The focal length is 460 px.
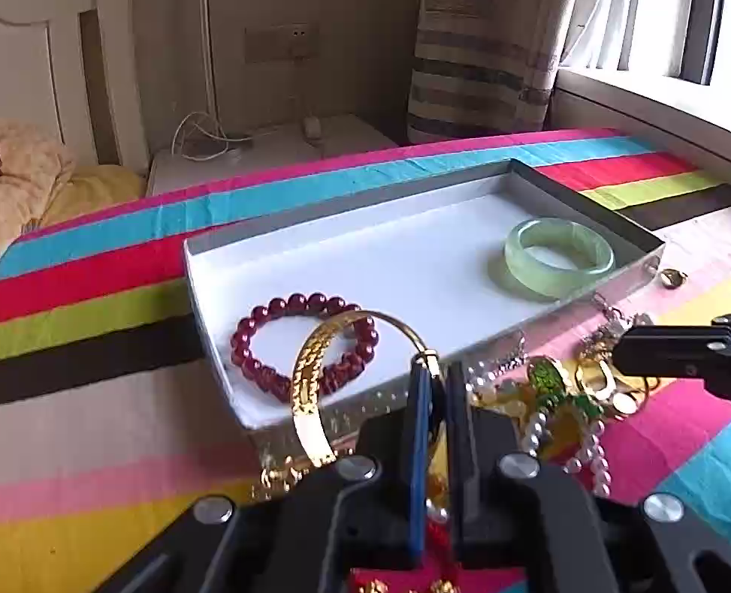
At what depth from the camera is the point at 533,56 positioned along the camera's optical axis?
635mm

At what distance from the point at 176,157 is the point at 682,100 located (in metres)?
0.980

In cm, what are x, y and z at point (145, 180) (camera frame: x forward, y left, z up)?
(89.0, 47.7, 23.4)

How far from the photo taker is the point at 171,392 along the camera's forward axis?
233 mm

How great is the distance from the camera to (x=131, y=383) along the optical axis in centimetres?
23.8

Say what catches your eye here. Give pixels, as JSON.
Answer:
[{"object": "gold bangle", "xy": [316, 371]}]

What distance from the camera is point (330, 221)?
0.337m

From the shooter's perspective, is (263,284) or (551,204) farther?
(551,204)

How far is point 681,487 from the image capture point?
0.545ft

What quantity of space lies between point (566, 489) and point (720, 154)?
598 mm

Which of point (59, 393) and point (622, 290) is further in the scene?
point (622, 290)

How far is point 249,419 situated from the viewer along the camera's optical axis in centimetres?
21.2

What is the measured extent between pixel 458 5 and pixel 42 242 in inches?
31.25

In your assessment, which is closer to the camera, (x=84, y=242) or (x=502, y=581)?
(x=502, y=581)

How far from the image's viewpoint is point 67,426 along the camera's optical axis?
0.211 meters

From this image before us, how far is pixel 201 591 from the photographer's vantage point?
55 millimetres

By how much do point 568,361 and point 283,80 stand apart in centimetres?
99.9

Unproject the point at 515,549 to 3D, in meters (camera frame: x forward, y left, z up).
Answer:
(0.066, -0.023, -0.043)
